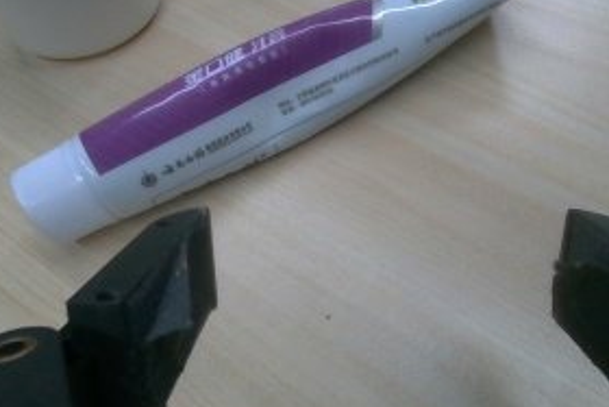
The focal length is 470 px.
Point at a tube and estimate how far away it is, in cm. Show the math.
Pixel: (272, 90)
Edge pixels: (266, 32), (315, 132)
Apparent size = √((315 − 266)² + (132 − 32)²) = 111 px
Physical size ≈ 3.7 cm
Depth = focal length × physical size ÷ apparent size = 470 × 3.7 ÷ 111 = 15.7 cm
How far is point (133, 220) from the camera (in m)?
0.161
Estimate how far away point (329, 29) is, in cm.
16.0
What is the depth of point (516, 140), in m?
0.170
